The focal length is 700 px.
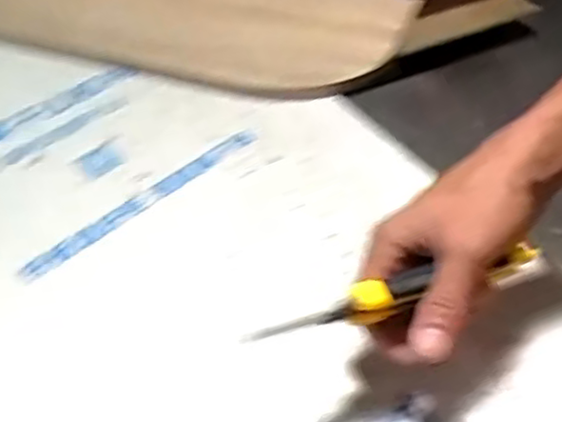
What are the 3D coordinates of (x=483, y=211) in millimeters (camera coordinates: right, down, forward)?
(105, 0, 369)

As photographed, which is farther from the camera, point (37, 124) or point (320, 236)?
point (37, 124)

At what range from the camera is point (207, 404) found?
16.67 inches

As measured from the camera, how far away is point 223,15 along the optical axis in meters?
0.732

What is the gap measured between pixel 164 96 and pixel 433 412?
14.82 inches

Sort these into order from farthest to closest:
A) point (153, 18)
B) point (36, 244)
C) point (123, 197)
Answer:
point (153, 18), point (123, 197), point (36, 244)

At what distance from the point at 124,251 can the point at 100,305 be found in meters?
0.046

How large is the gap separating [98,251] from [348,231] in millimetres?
186

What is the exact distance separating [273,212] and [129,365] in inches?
6.27

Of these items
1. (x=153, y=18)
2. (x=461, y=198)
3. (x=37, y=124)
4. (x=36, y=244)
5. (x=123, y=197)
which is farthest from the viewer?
(x=153, y=18)

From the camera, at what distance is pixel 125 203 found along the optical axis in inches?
21.13

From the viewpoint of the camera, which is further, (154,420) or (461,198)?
(154,420)

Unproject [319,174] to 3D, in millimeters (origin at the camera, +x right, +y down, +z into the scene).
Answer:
(31, -30, 571)

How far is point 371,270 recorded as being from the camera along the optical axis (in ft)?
1.310

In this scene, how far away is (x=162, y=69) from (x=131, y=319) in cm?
28.9

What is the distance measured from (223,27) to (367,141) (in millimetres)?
223

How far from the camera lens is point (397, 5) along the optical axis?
2.517ft

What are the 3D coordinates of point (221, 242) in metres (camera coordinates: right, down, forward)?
(-0.045, 0.023, 0.514)

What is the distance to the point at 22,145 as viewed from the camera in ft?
1.931

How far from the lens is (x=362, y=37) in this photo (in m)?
0.710

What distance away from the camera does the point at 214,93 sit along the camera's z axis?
0.638 metres

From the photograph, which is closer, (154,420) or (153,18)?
(154,420)

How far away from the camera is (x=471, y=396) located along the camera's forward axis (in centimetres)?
42.2
